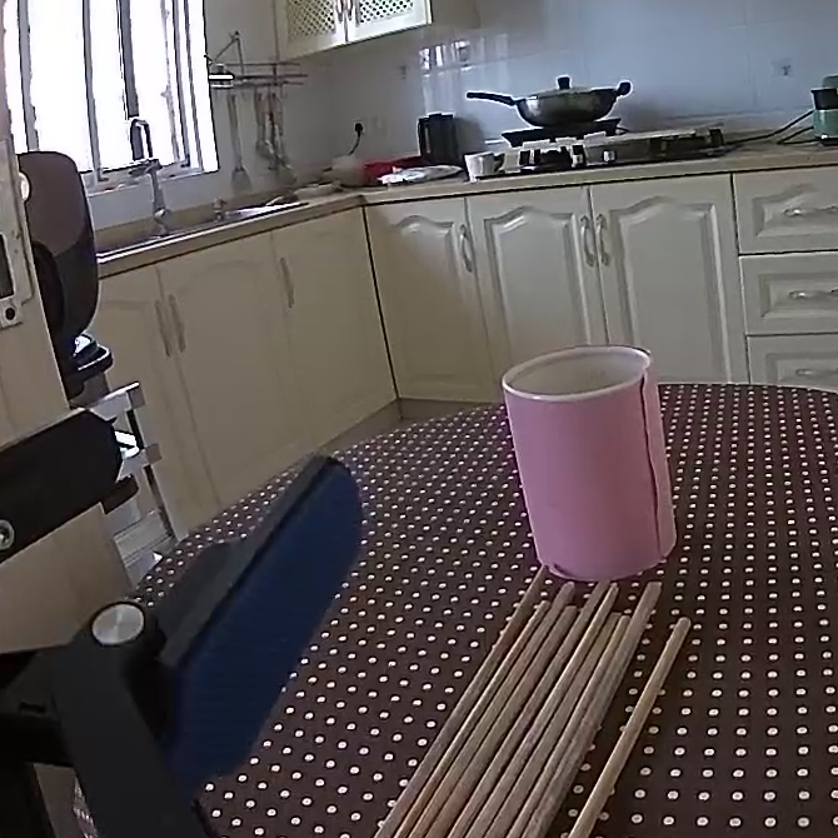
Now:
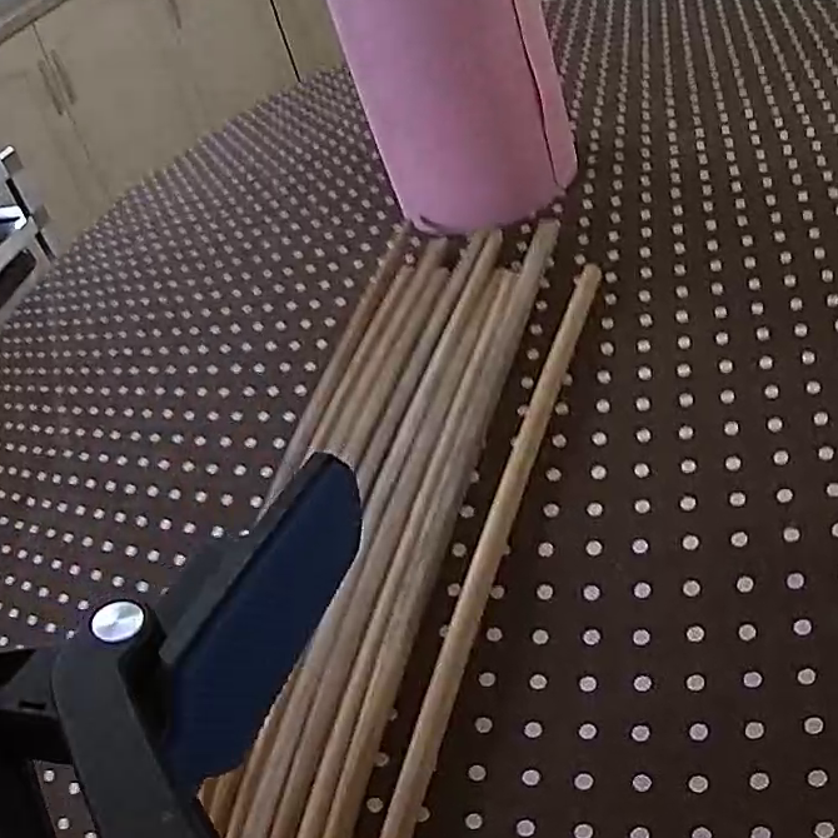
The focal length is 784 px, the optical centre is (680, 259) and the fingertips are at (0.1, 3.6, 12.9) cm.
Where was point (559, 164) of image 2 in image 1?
[664, 538]
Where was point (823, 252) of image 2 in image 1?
out of view
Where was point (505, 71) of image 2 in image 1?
[632, 467]
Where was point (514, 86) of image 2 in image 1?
[637, 479]
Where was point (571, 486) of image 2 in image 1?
[656, 778]
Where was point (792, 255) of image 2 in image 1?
out of view
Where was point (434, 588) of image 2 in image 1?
[549, 832]
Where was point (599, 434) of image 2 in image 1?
[680, 745]
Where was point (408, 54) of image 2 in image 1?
[560, 447]
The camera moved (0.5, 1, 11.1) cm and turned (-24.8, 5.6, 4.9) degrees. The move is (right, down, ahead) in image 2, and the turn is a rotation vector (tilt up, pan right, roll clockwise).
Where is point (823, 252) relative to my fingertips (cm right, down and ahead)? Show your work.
In image 1: out of view, so can't triangulate
Estimated depth ≈ 28.3 cm
Right of the camera = (x - centre x) · depth / focal length = (823 - 680) · 28.3 / 784 = 5.2 cm
Down from the camera = (y - centre y) · depth / focal length = (252 - 259) · 28.3 / 784 = -0.3 cm
Offset = (right, down, depth) - fingertips = (5.2, -0.3, 28.3) - (0.1, 3.6, 12.9) = (5.1, -3.9, 15.4) cm
Between the fingers? no
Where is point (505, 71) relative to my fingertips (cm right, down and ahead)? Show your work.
In image 1: (632, 467)
Lens distortion: too large to triangulate
Estimated depth ≈ 29.0 cm
Right of the camera ≈ -6.7 cm
Down from the camera ≈ -7.2 cm
Offset = (right, down, depth) - fingertips = (-6.7, -7.2, 29.0) - (0.1, 3.6, 12.9) = (-6.8, -10.8, 16.1) cm
Between the fingers? no
